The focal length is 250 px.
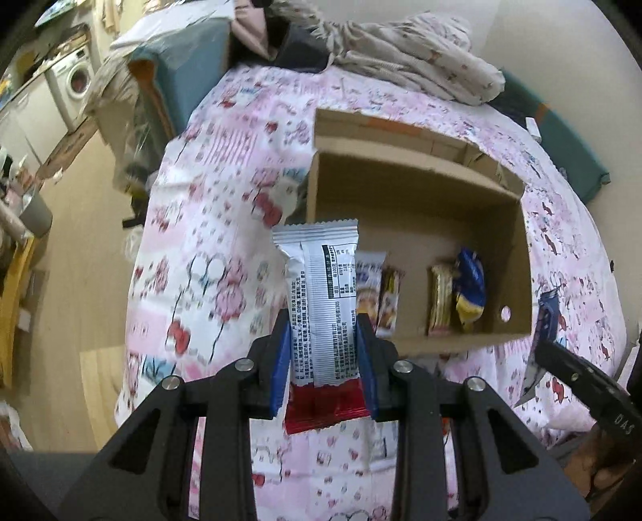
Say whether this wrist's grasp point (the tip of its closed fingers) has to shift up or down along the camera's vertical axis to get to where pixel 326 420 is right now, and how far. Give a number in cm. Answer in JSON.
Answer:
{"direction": "down", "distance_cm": 4.3}

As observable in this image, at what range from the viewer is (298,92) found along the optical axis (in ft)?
1.804

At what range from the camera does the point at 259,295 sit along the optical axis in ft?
0.949

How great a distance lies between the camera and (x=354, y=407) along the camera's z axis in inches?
3.96

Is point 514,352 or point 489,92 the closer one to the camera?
point 514,352

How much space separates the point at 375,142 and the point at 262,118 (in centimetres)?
23.3

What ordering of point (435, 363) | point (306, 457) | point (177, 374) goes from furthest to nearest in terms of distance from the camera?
point (435, 363), point (177, 374), point (306, 457)

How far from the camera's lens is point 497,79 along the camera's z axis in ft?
2.059

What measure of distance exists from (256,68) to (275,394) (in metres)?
0.882

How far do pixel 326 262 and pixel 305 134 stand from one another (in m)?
0.415

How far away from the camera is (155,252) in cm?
30.4

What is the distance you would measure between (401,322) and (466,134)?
1.985 feet

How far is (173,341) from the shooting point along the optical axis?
241 millimetres

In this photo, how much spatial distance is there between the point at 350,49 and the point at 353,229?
1029 mm

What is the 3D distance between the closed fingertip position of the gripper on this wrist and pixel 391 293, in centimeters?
17.8

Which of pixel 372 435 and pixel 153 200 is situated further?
pixel 153 200

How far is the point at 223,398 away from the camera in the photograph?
0.060 meters

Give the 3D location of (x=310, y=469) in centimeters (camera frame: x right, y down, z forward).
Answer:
(-1.3, 23.0, 19.3)

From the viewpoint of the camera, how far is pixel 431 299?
0.304 meters

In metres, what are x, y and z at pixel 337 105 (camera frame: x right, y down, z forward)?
(0.038, -0.381, 0.538)

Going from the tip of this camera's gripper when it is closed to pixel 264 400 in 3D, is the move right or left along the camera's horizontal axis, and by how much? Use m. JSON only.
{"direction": "left", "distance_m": 0.018}

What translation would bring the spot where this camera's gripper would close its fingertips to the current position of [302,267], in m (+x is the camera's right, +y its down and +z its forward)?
(-0.009, -0.030, -0.017)

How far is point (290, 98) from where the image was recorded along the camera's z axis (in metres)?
0.514

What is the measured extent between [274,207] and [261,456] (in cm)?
32.4

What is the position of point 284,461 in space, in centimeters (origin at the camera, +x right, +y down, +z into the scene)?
(-4.1, 21.9, 19.4)

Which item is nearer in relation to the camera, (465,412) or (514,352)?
(465,412)

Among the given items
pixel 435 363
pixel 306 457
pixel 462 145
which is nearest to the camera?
pixel 306 457
